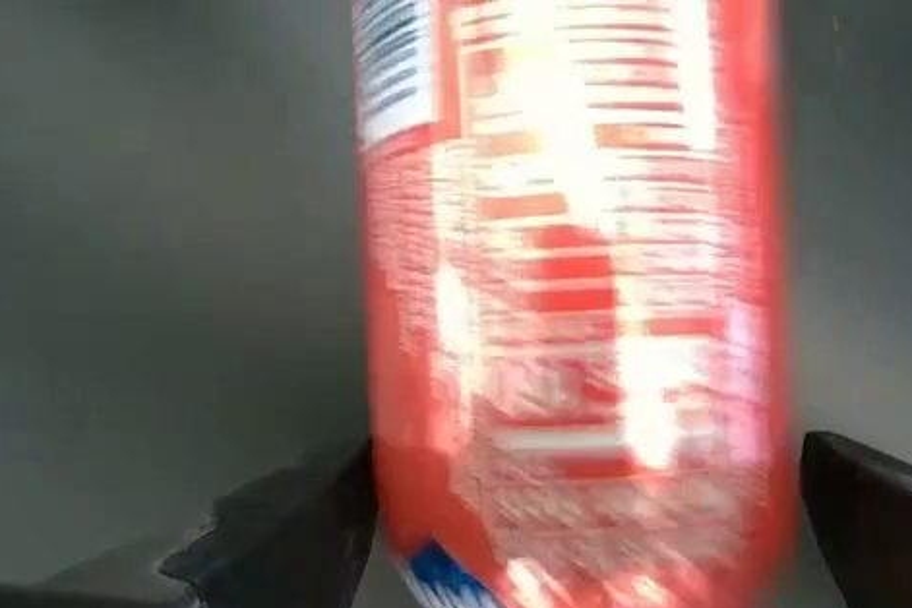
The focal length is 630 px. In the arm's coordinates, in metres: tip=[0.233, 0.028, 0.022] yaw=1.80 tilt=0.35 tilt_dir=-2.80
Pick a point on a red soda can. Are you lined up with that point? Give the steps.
Red soda can: at (572, 248)
Where the gripper would land: (593, 459)
Error right in the picture ~ -0.005 m
Error up in the picture ~ 0.032 m
Picture right, in the arm's axes = (cos(yaw), sin(yaw)) = (cos(1.80), sin(1.80)) = (-0.227, 0.974)
Picture up, in the arm's axes = (-sin(yaw), cos(yaw)) = (-0.974, -0.227)
Move = error right * picture right + error up * picture up = -0.005 * (-0.227, 0.974) + 0.032 * (-0.974, -0.227) = (-0.030, -0.012) m
Goal = tip + move = (0.233, 0.028) + (-0.030, -0.012) = (0.203, 0.016) m
Length of the move = sqrt((-0.030)**2 + (-0.012)**2) = 0.032 m
Lined up (within 0.02 m)? 0.032 >= 0.02, so no
